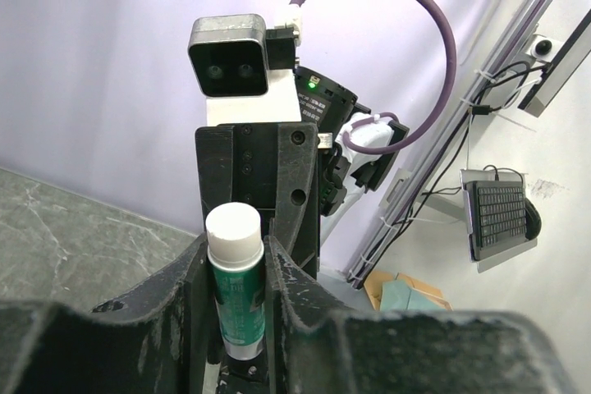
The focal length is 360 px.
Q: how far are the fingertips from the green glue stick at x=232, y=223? 3.8 cm.
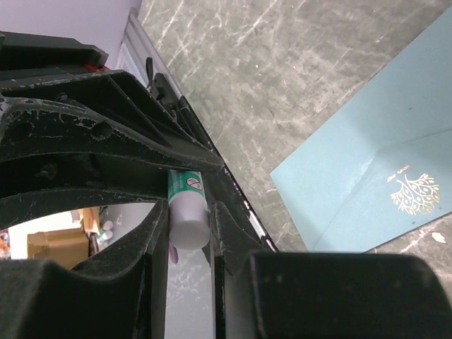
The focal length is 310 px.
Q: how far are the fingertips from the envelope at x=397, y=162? 16.8 cm.
